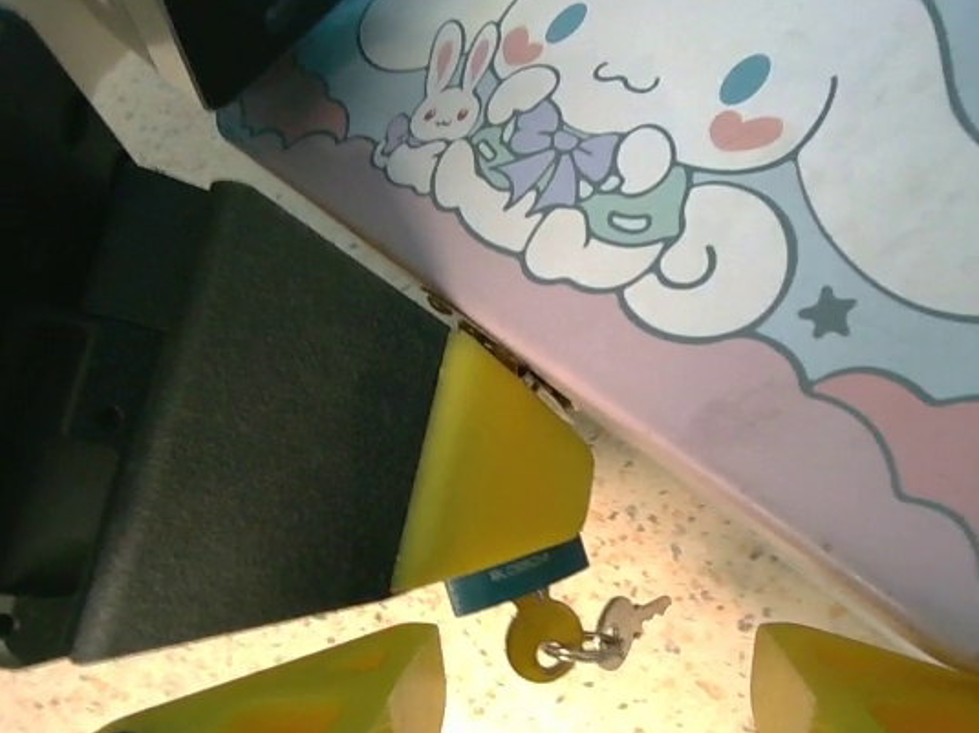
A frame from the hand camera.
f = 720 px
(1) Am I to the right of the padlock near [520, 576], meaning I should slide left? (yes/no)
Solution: yes
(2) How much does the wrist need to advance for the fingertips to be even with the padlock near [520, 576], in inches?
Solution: 0.9 inches from the fingertips.
